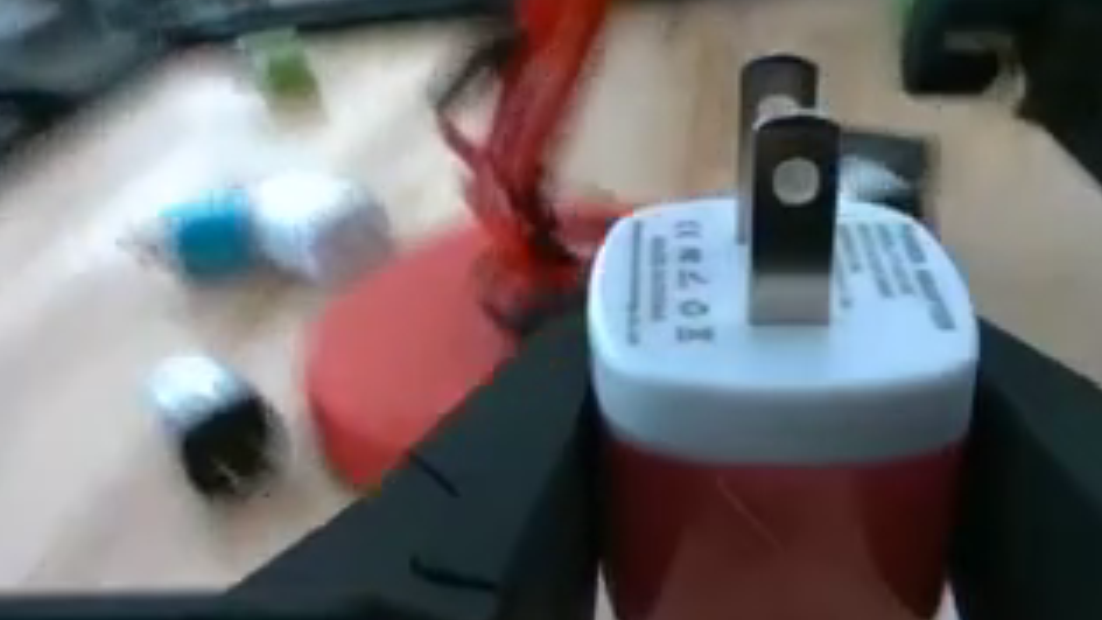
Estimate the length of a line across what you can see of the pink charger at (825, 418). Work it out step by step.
Actual span: about 2.7 cm
Endpoints: (603, 418), (967, 418)
Apparent span = 967 - 603 = 364 px
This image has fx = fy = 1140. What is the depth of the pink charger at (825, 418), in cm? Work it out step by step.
Distance = focal length * actual span / apparent span = 1140 * 2.7 / 364 = 8.5 cm
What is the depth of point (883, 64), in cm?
61.3
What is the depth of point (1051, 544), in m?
0.076
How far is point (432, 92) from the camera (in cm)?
67.3
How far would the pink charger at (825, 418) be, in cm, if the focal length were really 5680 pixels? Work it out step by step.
Distance = focal length * actual span / apparent span = 5680 * 2.7 / 364 = 42.1 cm
